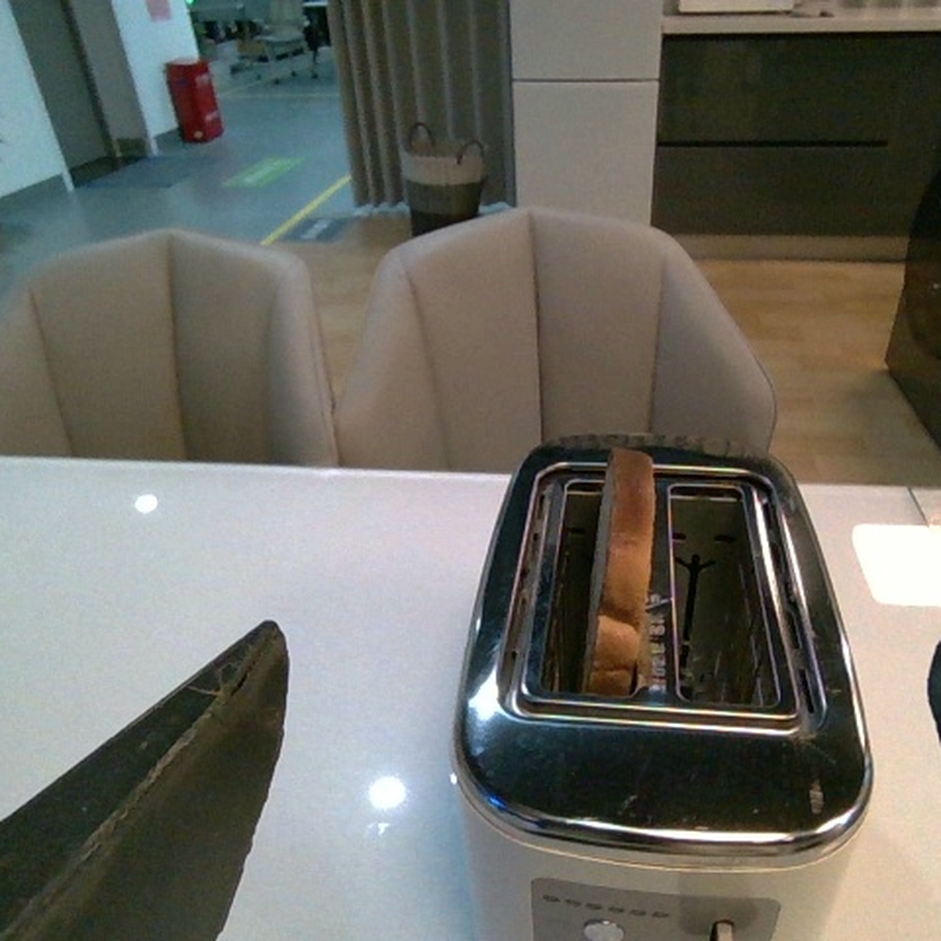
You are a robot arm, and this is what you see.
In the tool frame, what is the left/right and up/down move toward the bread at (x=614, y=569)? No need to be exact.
Right 2 cm and down 11 cm.
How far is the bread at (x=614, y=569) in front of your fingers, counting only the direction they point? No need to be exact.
~17 cm.
